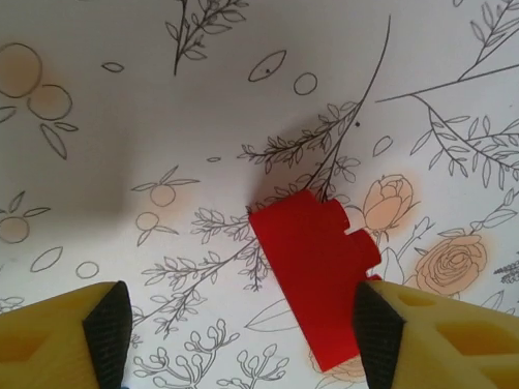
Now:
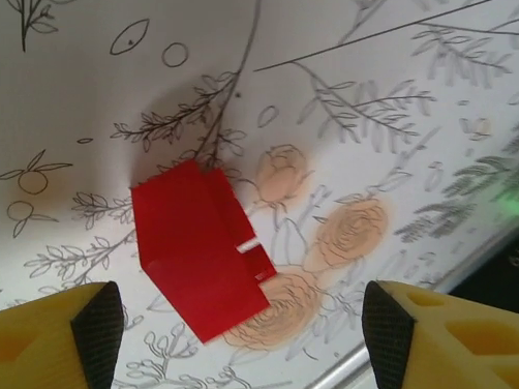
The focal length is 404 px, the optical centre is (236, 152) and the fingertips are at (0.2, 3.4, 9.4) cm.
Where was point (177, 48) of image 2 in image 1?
[308, 77]
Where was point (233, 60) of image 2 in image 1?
[357, 91]
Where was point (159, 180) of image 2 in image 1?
[275, 201]
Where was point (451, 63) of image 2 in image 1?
out of view
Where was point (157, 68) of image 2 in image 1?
[288, 96]
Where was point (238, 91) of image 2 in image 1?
[358, 120]
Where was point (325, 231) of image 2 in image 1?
[424, 263]
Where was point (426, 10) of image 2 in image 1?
out of view
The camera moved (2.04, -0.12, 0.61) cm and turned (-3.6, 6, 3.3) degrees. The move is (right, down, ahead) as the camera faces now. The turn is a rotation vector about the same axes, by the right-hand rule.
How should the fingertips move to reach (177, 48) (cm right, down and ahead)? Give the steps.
Match in image 1: (308, 77)
Lens distortion: small
With the camera's turn undone = (308, 77) rotated by (3.6, -6, -3.3) degrees = (261, 49)
Shift in x = 261 − 177 = 84 px
Pixels from centre = 261 − 236 = 25 px
Depth = (focal length × move right − pixels from centre × move ahead) / shift = (404 × 2.04 − 25 × 0.61) / 84 = (824.16 − 15.25) / 84 = 808.91 / 84 = 9.6 cm
Right of the camera = (x − centre x) × depth / focal length = (177 − 236) × 9.6 / 404 = -1.4 cm
Down from the camera = (y − centre y) × depth / focal length = (48 − 152) × 9.6 / 404 = -2.5 cm
From the fingertips = (right, down, depth) − fingertips = (-1.4, -2.5, 9.6) − (0.2, 3.4, 9.4) = (-1.6, -5.9, 0.2) cm
Between the fingers? no
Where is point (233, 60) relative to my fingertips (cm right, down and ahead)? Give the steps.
Match in image 1: (357, 91)
Lens distortion: small
With the camera's turn undone = (357, 91) rotated by (3.6, -6, -3.3) degrees = (309, 61)
Shift in x = 309 − 233 = 76 px
Pixels from centre = 309 − 236 = 73 px
Depth = (focal length × move right − pixels from centre × move ahead) / shift = (404 × 2.04 − 73 × 0.61) / 76 = (824.16 − 44.53) / 76 = 779.63 / 76 = 10.3 cm
Right of the camera = (x − centre x) × depth / focal length = (233 − 236) × 10.3 / 404 = -0.1 cm
Down from the camera = (y − centre y) × depth / focal length = (60 − 152) × 10.3 / 404 = -2.3 cm
From the fingertips = (right, down, depth) − fingertips = (-0.1, -2.3, 10.3) − (0.2, 3.4, 9.4) = (-0.3, -5.7, 0.9) cm
Between the fingers? no
